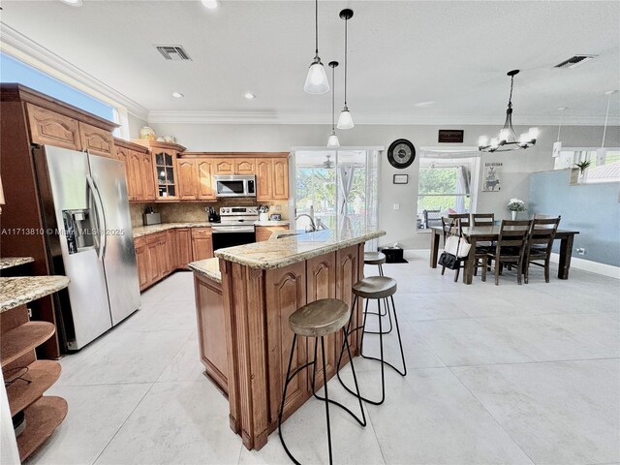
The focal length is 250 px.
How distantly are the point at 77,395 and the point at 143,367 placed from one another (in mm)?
395

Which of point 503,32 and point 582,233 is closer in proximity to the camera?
point 503,32

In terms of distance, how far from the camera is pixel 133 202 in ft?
13.4

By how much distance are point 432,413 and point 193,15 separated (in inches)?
138

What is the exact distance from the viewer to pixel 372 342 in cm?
232

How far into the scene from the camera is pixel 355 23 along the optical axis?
224cm

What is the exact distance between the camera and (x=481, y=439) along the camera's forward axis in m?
1.38

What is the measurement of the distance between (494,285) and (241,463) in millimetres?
3946

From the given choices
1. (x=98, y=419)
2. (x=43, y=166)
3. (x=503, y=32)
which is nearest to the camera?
(x=98, y=419)

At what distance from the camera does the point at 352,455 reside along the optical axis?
51.3 inches

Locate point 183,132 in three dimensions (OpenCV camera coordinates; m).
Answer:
(-2.40, -1.90, 4.76)

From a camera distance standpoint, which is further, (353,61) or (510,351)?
(353,61)

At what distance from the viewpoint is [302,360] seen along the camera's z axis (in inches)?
62.3

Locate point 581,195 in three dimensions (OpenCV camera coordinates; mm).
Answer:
(4756, -653, 4387)

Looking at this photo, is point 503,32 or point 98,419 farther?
point 503,32

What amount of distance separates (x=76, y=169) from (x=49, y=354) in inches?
62.5

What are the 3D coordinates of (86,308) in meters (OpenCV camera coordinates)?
(-2.01, 0.69, 2.26)

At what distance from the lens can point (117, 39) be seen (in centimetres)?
246

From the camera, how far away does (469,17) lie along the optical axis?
86.7 inches

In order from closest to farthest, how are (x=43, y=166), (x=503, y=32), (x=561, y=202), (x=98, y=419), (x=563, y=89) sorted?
(x=98, y=419) < (x=43, y=166) < (x=503, y=32) < (x=563, y=89) < (x=561, y=202)

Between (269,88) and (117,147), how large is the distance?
230 cm

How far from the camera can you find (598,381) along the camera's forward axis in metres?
1.80

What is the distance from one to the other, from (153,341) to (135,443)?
1112 mm
